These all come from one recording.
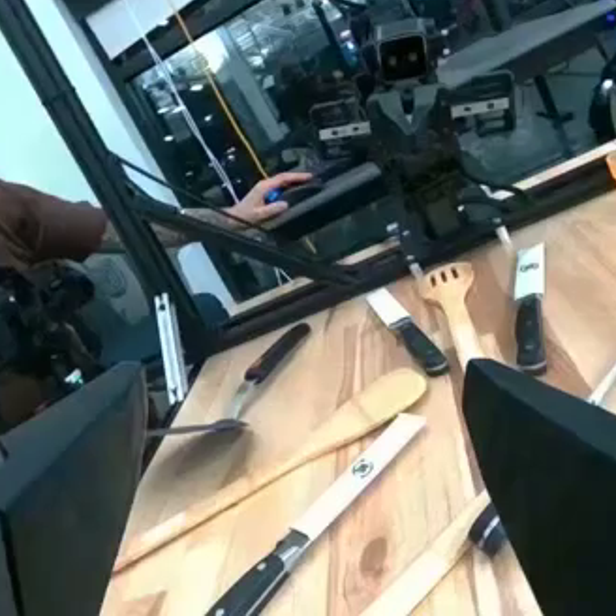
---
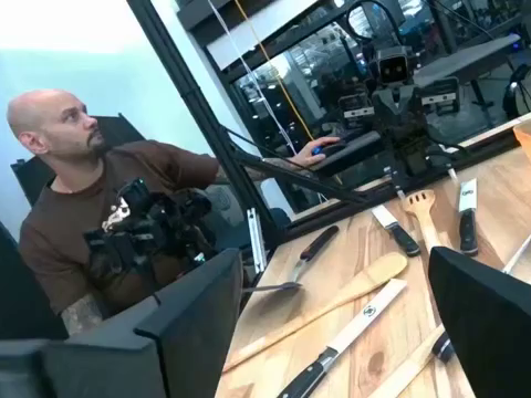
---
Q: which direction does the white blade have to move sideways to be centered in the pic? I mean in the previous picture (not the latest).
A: left
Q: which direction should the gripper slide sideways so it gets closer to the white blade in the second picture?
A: right
